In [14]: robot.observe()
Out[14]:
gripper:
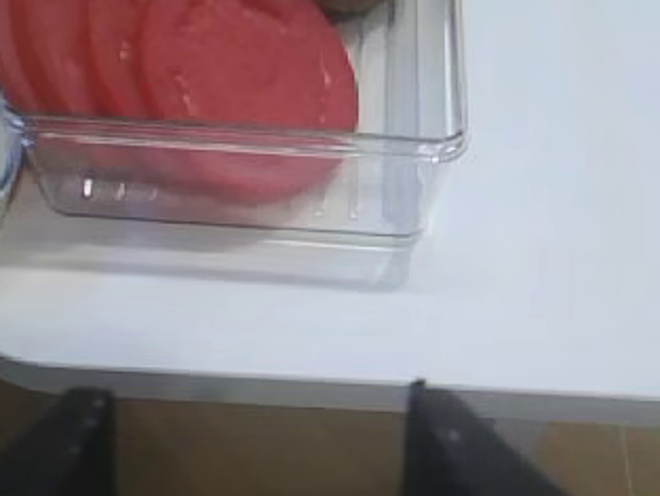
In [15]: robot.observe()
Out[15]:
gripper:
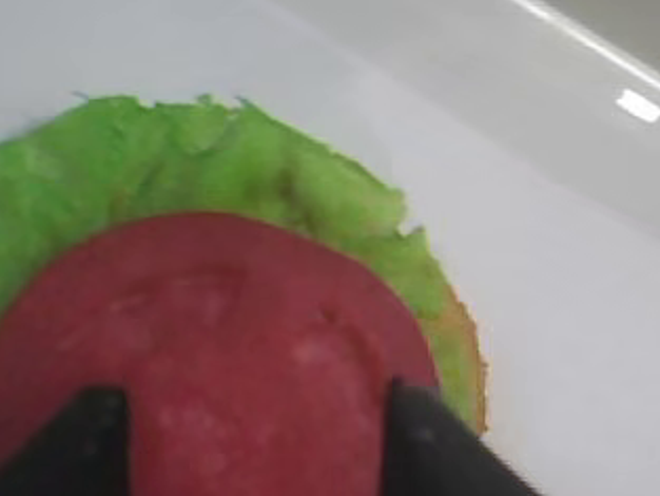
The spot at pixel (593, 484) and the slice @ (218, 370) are 3.8 inches apart.
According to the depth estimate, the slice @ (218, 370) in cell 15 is 6.5 inches from the camera.
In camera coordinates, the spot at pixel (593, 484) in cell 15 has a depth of 8.7 inches.
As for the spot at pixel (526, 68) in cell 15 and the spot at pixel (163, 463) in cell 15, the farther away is the spot at pixel (526, 68) in cell 15.
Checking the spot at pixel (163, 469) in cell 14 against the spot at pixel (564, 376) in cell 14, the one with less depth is the spot at pixel (564, 376) in cell 14.
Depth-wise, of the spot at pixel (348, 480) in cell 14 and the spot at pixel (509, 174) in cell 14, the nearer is the spot at pixel (509, 174) in cell 14.
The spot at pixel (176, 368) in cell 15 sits 6.5 inches from the camera.
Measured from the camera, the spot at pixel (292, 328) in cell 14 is 12.2 inches away.
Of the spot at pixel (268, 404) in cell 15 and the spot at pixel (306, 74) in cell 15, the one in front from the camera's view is the spot at pixel (268, 404) in cell 15.
